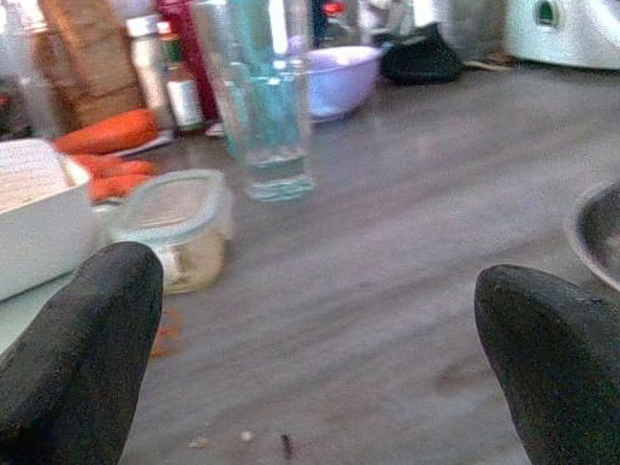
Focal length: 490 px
distance from camera to the spot at (576,148)? Tell me briefly. -> The depth is 14.9 inches.
Looking at this photo, what's the depth of the spot at (212,283)? Tell me briefly. -> About 11.0 inches.
How far away from the viewer does the spot at (480,255) sit? Tell me briefly. -> I'd estimate 10.5 inches.
Which is the closer of the two, the spot at (525,166) or the spot at (421,43)? Tell me briefly. -> Closer: the spot at (525,166)
How far from the camera would you say the spot at (613,440) is? Tell me briefly. -> Its depth is about 2.5 inches.
Looking at this photo, what's the depth of the spot at (165,71)? Tell me briefly. -> 21.1 inches or so.
